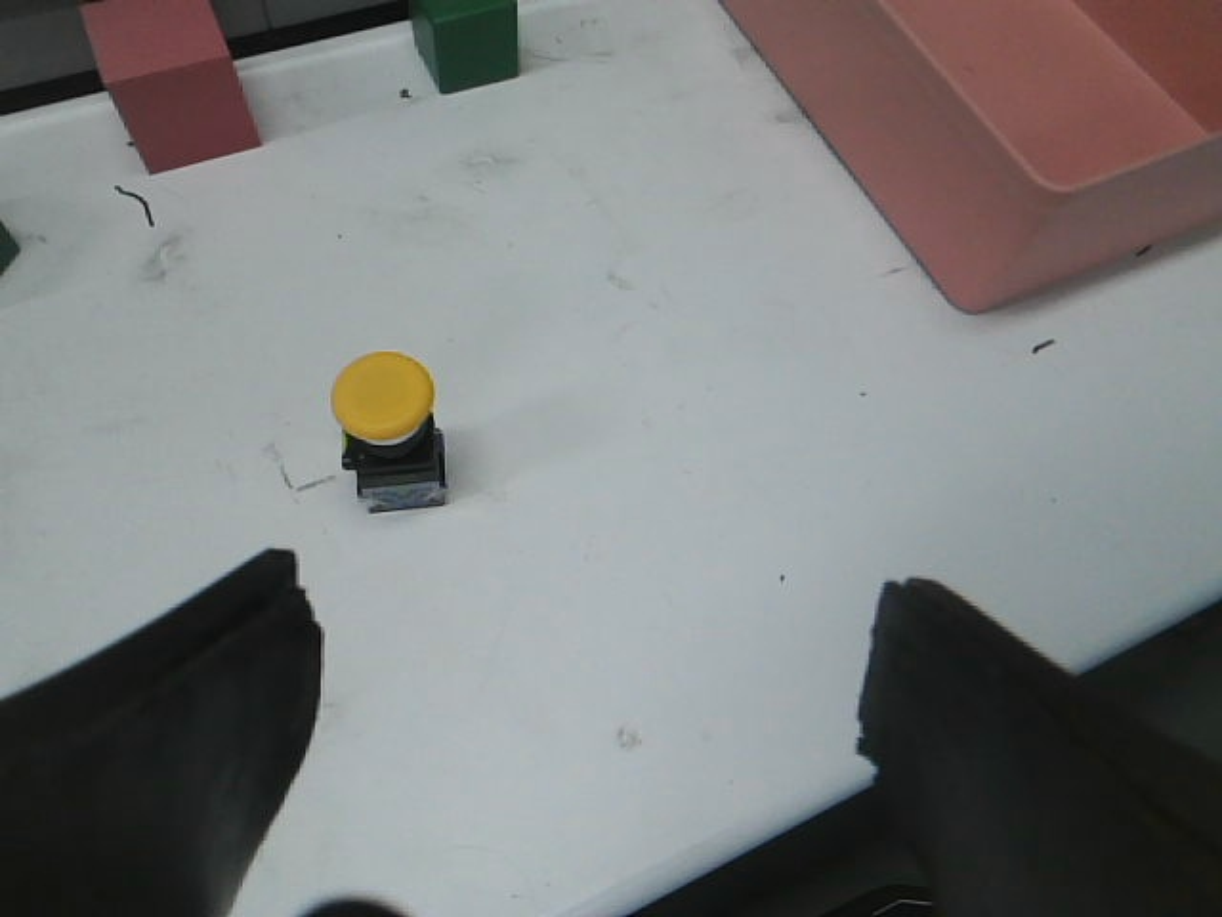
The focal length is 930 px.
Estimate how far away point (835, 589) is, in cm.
40.3
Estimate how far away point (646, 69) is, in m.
0.558
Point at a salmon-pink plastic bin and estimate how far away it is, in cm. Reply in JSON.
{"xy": [1054, 113], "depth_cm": 55.6}
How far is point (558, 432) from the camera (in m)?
0.432
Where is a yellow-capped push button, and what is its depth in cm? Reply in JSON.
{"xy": [384, 390], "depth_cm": 34.8}
